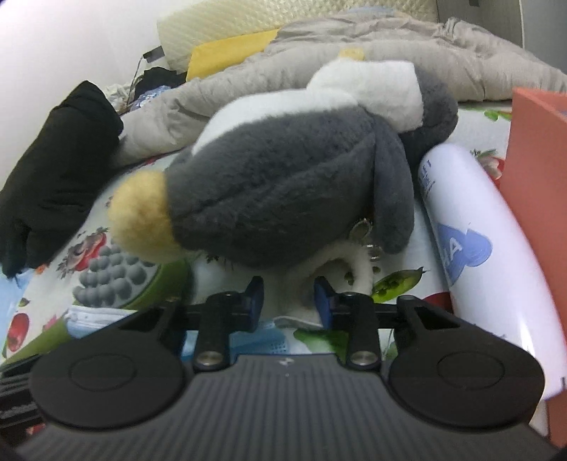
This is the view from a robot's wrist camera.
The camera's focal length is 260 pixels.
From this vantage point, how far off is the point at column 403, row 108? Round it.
7 inches, roughly.
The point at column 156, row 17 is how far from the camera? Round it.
The depth is 50 inches.
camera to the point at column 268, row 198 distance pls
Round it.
Somewhere near 5 inches.
